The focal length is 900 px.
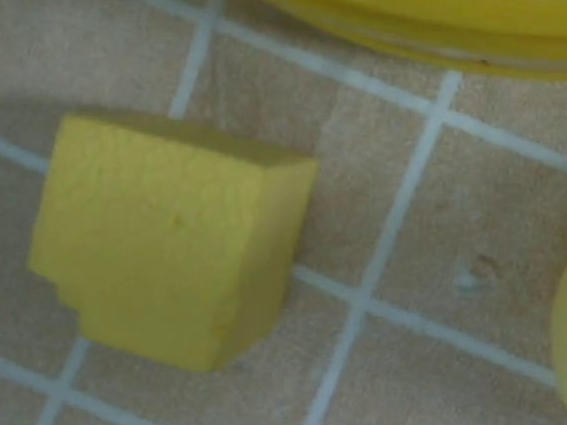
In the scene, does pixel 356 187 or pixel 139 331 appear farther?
pixel 356 187

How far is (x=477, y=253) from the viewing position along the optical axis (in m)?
0.177

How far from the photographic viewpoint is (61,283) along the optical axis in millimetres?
157

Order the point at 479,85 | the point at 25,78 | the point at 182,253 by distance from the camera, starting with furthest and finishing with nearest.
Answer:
the point at 25,78 > the point at 479,85 > the point at 182,253

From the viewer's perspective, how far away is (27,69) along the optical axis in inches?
7.92

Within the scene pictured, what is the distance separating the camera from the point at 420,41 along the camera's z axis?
4.53 inches

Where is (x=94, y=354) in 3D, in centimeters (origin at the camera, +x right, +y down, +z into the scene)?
(-3.9, 3.0, 20.0)

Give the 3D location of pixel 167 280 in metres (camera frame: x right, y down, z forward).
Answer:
(-0.019, 0.011, 0.154)

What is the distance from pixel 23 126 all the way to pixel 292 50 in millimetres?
61

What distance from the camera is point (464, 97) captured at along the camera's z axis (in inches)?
6.89

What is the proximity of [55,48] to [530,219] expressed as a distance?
105 millimetres

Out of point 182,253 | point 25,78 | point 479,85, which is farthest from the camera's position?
point 25,78

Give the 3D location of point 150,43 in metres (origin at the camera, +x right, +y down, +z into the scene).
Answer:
(-0.027, -0.035, 0.193)

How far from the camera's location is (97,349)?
0.656 feet

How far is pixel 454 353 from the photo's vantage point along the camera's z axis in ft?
0.587

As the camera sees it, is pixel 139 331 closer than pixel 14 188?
Yes

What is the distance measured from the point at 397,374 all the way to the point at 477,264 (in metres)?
0.028

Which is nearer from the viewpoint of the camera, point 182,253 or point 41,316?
point 182,253

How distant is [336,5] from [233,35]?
2.97 inches

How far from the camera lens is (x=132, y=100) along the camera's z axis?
19.5cm

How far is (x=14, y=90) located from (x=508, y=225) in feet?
0.355

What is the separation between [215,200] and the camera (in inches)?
5.94

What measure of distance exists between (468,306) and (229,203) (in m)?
0.057
